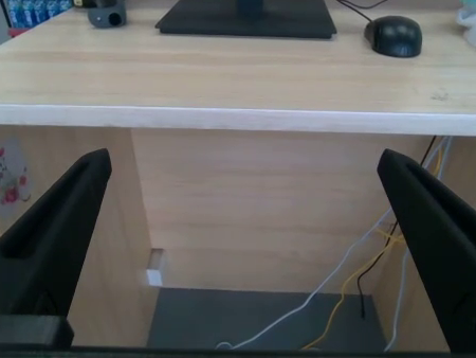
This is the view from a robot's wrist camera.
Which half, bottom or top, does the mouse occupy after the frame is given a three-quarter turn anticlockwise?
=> Bottom.
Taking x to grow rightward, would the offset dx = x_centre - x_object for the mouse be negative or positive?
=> Negative.
